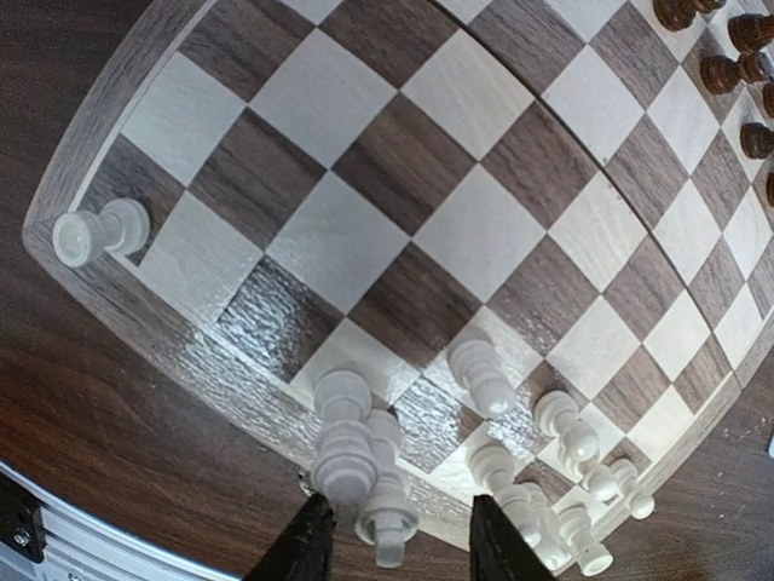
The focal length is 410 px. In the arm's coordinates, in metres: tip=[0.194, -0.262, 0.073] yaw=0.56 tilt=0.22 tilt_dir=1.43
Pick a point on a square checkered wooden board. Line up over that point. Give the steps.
Square checkered wooden board: at (371, 182)
Spot straight below the gripper: (403, 513)
Error right in the picture ~ -0.004 m
Error up in the picture ~ 0.079 m
Picture right, in the arm's axes = (cos(yaw), sin(yaw)) = (cos(0.56), sin(0.56)) = (0.847, 0.531)
Picture up, in the arm's axes = (-sin(yaw), cos(yaw)) = (-0.531, 0.847)
Move = error right * picture right + error up * picture up = -0.004 * (0.847, 0.531) + 0.079 * (-0.531, 0.847) = (-0.045, 0.065) m
Goal = tip + move = (0.194, -0.262) + (-0.045, 0.065) = (0.149, -0.197) m
Length of the move = sqrt((-0.045)**2 + 0.065**2) = 0.079 m
Lined up already (within 0.02 m)? 0.079 >= 0.02, so no
